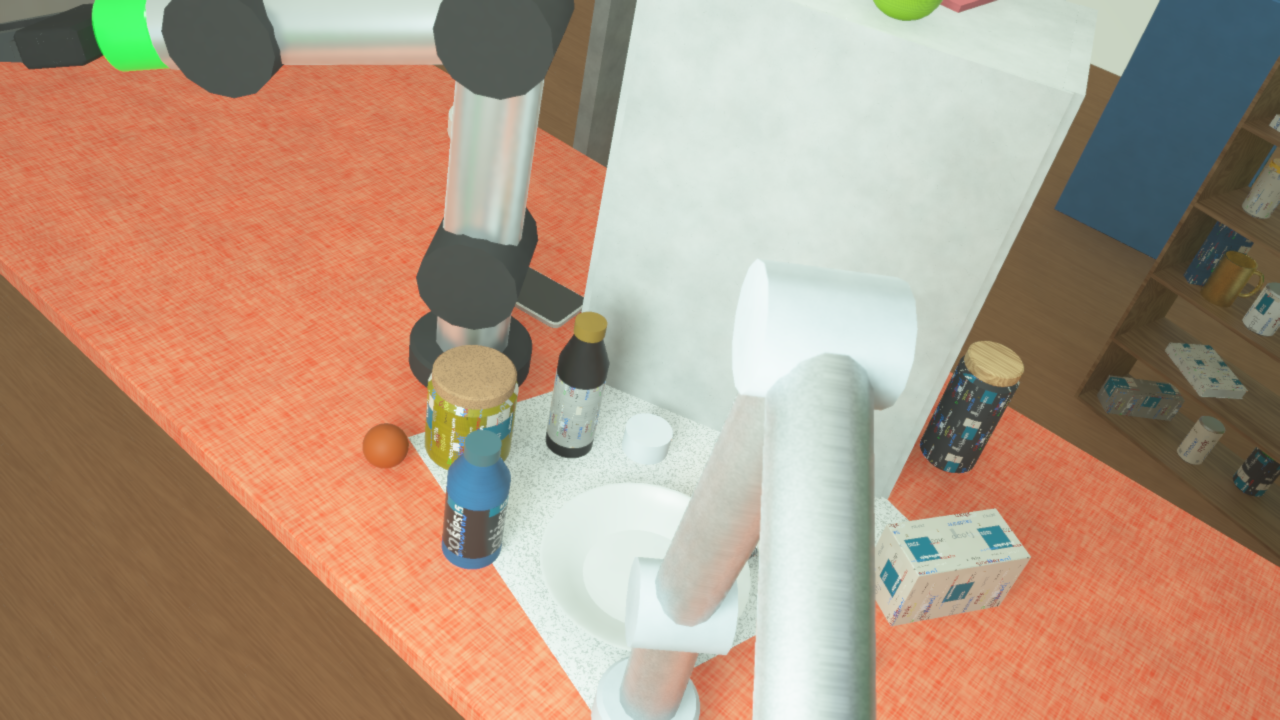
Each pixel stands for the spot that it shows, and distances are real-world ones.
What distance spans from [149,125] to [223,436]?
1.964ft

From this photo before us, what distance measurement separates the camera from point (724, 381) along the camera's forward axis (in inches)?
41.77

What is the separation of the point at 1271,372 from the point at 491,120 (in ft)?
9.982

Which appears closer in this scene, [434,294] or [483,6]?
[483,6]

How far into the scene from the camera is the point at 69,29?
2.875 feet

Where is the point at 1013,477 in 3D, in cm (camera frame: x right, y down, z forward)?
(41.0, 12.9, 113.0)

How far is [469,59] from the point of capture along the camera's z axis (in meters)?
0.840

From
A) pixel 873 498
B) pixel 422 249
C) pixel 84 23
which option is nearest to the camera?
pixel 873 498

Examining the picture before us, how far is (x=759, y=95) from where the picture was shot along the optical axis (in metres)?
0.876

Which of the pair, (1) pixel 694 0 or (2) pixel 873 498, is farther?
(1) pixel 694 0

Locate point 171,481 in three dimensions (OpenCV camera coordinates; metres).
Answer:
(-0.948, 0.246, 2.084)

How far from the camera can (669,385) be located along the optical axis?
109.2 cm

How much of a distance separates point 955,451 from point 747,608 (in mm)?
314

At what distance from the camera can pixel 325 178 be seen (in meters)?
1.338

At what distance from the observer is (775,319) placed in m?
0.446

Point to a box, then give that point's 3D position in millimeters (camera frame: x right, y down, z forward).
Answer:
[946,566], at (270, 182, 908)

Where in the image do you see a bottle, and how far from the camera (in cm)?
[578, 388], 97.2 cm

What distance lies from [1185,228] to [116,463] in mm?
2488

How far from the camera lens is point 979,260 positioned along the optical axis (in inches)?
34.70
